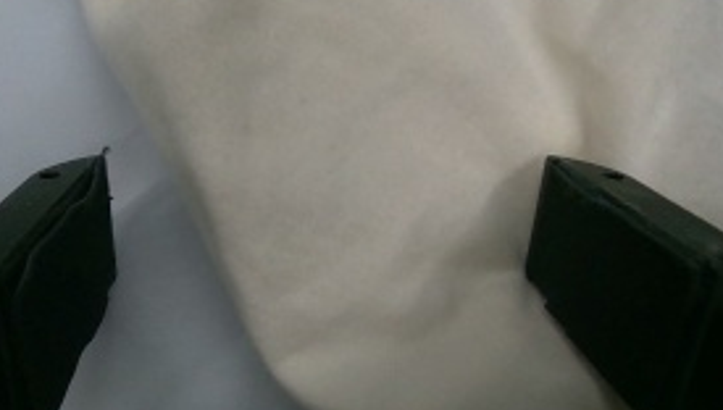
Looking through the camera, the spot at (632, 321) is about 7.9 cm away.
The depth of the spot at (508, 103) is 10.4 cm.
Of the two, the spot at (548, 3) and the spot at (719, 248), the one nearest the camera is the spot at (719, 248).
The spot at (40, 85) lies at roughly 10.2 cm from the camera.
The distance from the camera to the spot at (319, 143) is 9.5 cm.
